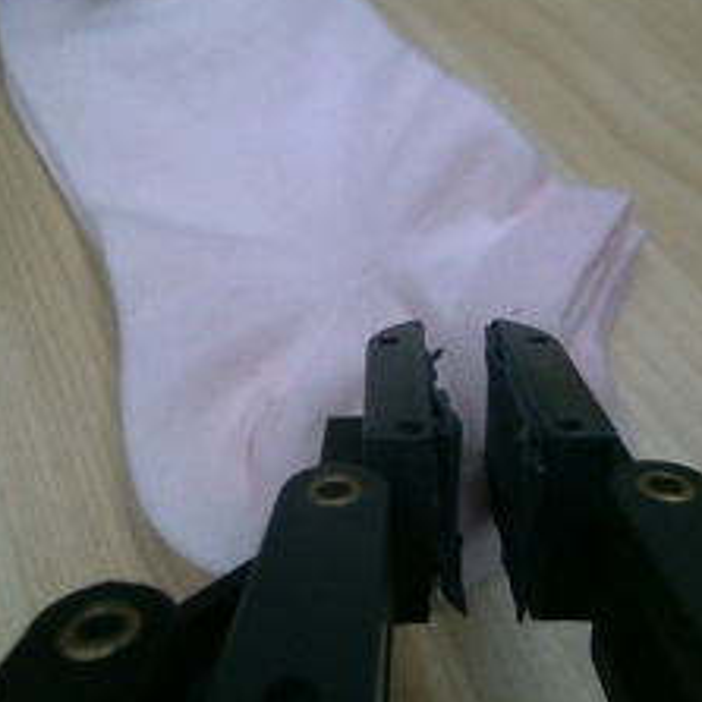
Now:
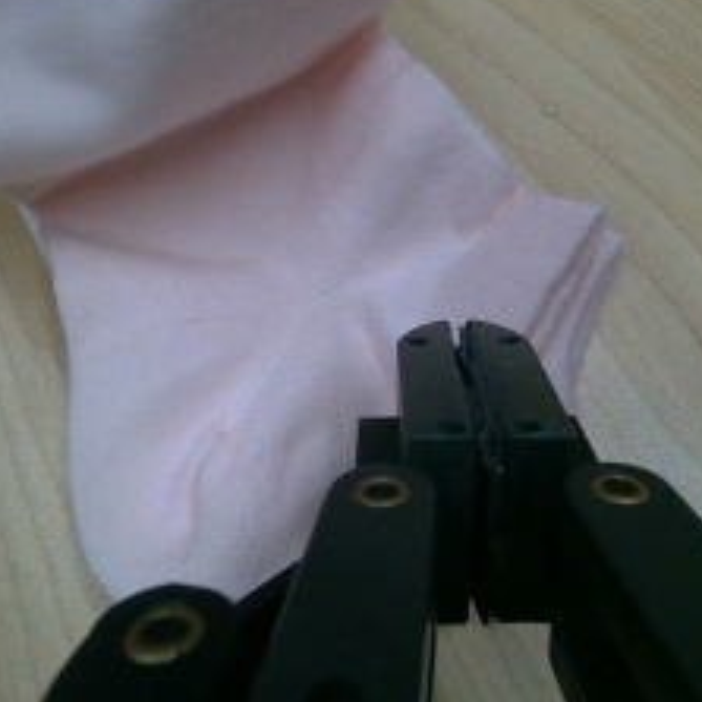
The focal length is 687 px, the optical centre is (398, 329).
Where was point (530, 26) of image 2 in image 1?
out of view
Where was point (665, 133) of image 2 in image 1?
out of view
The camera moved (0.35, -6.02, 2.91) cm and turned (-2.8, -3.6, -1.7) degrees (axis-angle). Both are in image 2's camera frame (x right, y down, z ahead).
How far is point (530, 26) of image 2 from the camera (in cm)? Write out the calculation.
Match in image 1: out of view, so can't triangulate
Depth by eye ≈ 16.6 cm
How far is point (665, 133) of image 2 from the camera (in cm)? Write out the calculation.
Match in image 1: out of view, so can't triangulate
Depth by eye ≈ 15.2 cm
